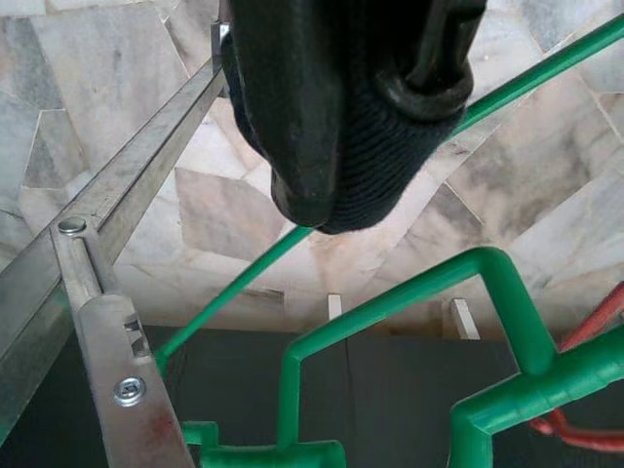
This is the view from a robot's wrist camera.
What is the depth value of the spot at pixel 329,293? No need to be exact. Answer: Approx. 1.16 meters.
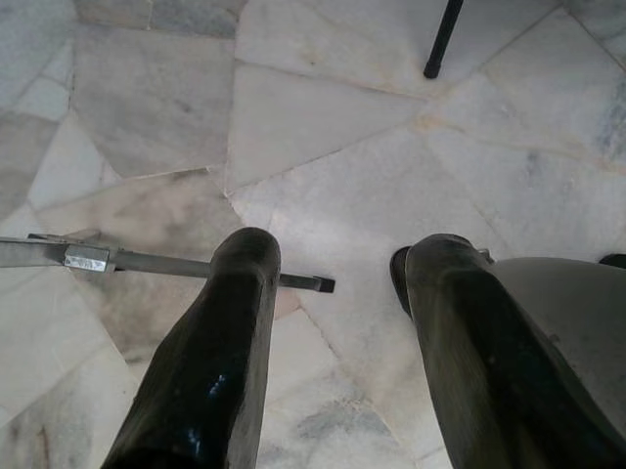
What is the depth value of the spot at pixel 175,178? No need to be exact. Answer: Approx. 0.65 meters.
